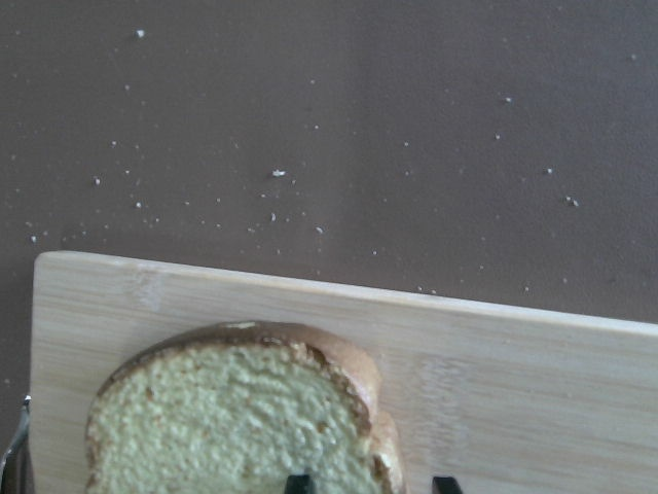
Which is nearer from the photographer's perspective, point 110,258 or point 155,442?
point 155,442

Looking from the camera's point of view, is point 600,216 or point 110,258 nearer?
point 600,216

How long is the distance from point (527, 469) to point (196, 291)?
0.422 feet

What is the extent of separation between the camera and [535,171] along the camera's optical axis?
164mm

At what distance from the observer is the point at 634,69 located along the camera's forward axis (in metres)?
0.155

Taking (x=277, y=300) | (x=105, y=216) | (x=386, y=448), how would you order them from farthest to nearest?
1. (x=105, y=216)
2. (x=277, y=300)
3. (x=386, y=448)

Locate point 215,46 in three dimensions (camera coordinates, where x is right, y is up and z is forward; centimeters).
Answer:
(-4.5, 7.8, 18.6)

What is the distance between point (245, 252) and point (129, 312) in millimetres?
49

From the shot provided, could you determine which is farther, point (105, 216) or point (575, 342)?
point (105, 216)

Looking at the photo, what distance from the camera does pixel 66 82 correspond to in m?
0.202

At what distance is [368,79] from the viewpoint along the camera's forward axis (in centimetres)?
17.4

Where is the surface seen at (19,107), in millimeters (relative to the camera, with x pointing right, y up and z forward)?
(-136, 60, 208)

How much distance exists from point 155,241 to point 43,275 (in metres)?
0.045

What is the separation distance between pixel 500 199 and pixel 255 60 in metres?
0.105

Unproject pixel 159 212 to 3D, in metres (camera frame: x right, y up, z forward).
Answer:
(-0.070, 0.014, 0.196)

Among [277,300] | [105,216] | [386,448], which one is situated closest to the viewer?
[386,448]

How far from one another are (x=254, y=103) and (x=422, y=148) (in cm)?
6.7

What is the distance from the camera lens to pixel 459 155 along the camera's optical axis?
0.169 meters

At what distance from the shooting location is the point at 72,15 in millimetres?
199

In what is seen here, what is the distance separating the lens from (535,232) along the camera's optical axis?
6.49 inches

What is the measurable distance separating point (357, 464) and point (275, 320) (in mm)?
55

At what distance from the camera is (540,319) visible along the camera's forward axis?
151 mm

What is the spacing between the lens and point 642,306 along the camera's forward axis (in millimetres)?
159
